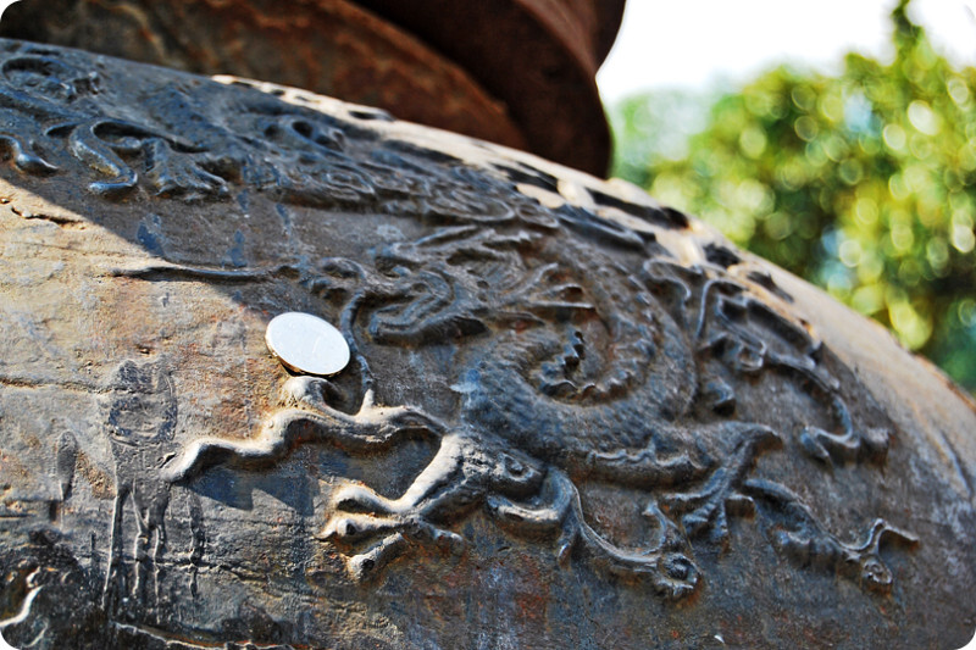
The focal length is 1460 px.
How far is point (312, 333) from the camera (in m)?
0.371
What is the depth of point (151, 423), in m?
0.335
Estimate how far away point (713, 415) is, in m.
0.416
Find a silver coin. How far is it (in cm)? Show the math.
Location: (306, 344)
Endpoints: (267, 327), (348, 361)
Size in pixels = sqrt((348 - 267)^2 + (361 - 327)^2) = 88 px
Physical size: about 2.2 cm
Depth = focal length * physical size / size in pixels = 1460 * 2.2 / 88 = 36.5 cm
